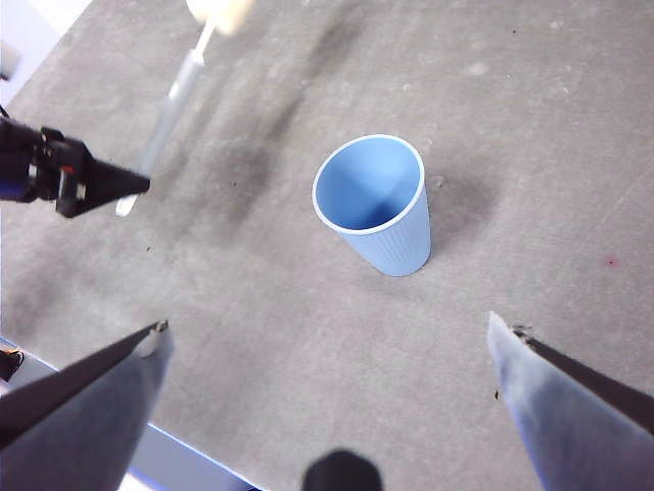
[request] From where this photo was taken, how far away is point <391, 236>?
[reply] 32 cm
[request] If I'm looking through this camera, how far away is point <67, 76>?
[reply] 77 cm
[request] Give the 3D distance separating point <391, 236> and point <168, 268>.
[reply] 28 cm
[request] Can you estimate how far point <127, 311> is from point <67, 76>?
[reply] 50 cm
